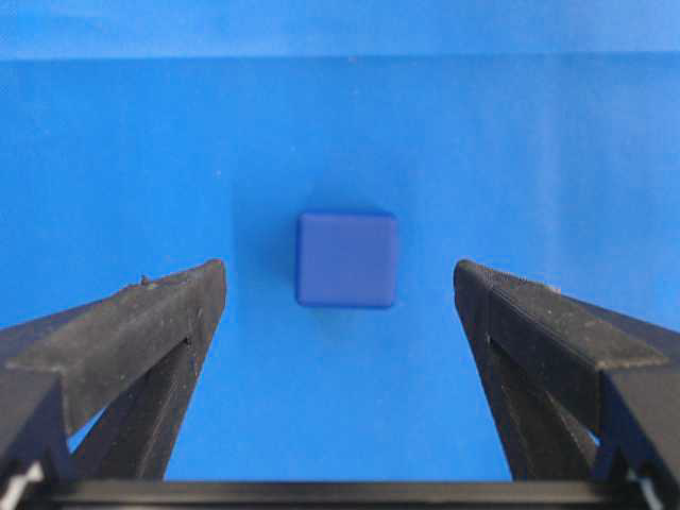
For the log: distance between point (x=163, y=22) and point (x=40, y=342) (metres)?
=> 0.218 metres
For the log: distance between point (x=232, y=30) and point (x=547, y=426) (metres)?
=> 0.221 metres
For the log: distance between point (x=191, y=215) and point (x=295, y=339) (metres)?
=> 0.072 metres
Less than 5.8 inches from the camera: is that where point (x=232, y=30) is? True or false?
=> false
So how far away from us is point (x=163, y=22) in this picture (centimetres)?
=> 28.8 centimetres
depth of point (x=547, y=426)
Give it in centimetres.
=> 12.8 centimetres
